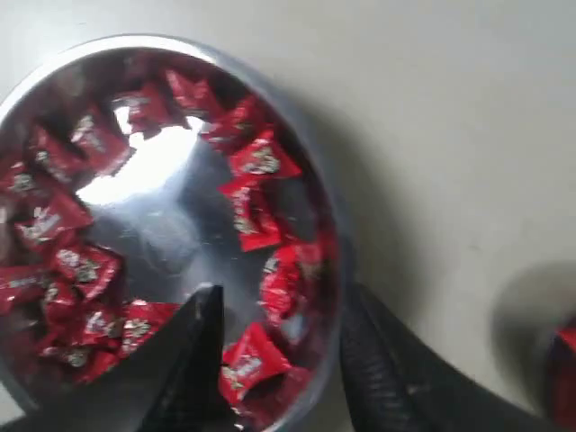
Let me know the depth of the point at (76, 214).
280mm.
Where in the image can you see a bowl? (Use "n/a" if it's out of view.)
(55, 73)
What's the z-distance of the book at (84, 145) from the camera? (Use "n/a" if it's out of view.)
n/a
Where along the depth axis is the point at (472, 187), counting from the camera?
230mm.
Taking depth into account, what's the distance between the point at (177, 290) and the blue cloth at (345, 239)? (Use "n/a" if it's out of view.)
n/a
